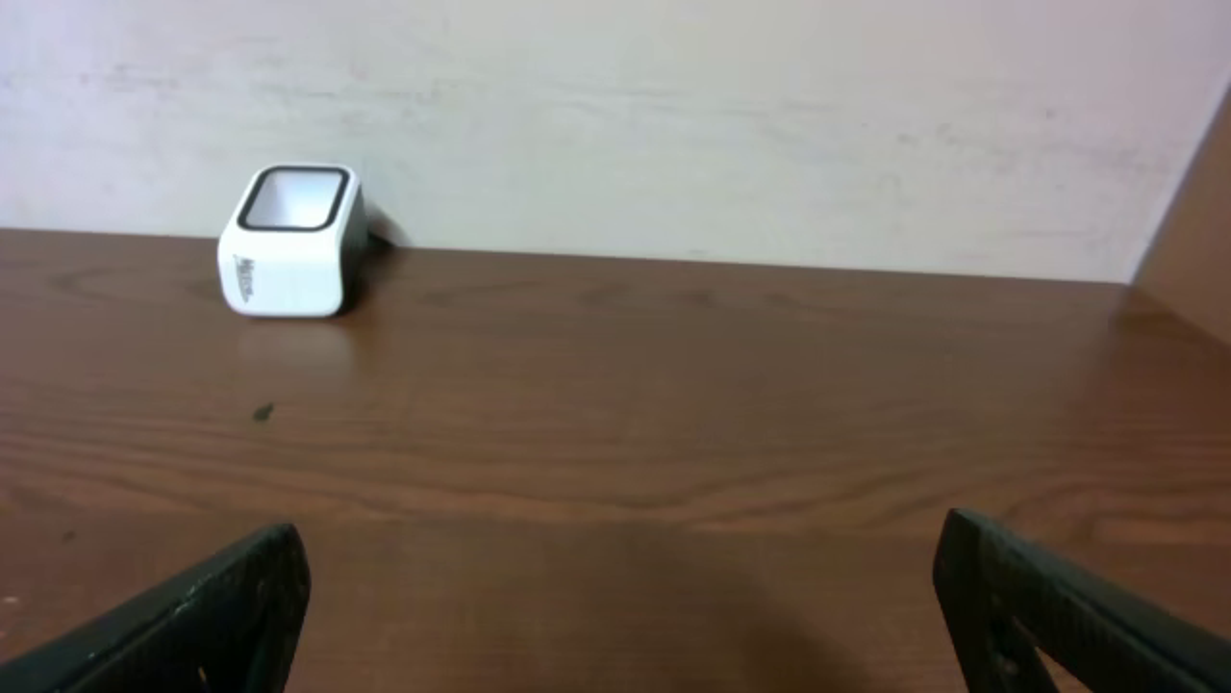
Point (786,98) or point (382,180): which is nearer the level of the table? point (382,180)
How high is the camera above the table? approximately 24.5cm
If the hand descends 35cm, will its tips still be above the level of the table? no
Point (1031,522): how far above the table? approximately 0.0cm
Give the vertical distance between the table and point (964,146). approximately 12.3cm
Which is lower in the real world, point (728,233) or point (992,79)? point (728,233)
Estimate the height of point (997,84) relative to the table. approximately 17.6cm
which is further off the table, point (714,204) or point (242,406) point (714,204)
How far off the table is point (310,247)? approximately 5.9cm
